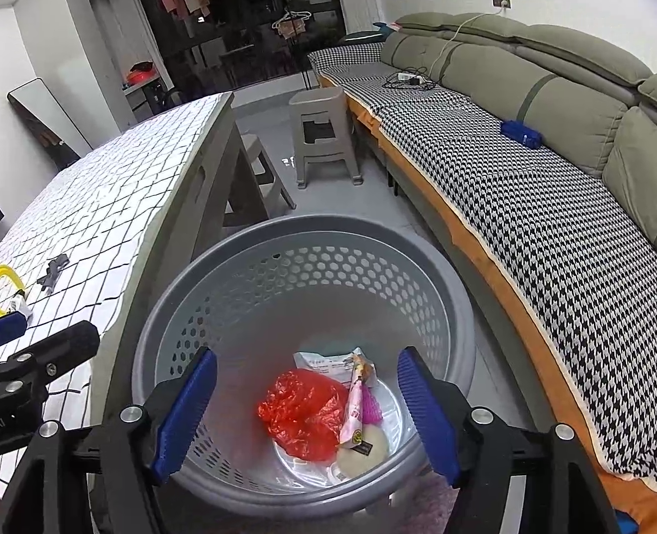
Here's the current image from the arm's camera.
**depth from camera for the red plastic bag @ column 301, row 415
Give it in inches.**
Its depth is about 14 inches.

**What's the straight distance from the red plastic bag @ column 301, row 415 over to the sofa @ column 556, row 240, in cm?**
They're about 64 centimeters apart.

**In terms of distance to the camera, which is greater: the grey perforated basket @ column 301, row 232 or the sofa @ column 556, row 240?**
That would be the sofa.

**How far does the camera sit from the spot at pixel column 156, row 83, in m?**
About 2.66 meters from the camera.

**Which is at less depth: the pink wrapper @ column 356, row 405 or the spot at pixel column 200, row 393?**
The spot at pixel column 200, row 393 is nearer.

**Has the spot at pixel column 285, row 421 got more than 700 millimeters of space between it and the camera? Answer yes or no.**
no

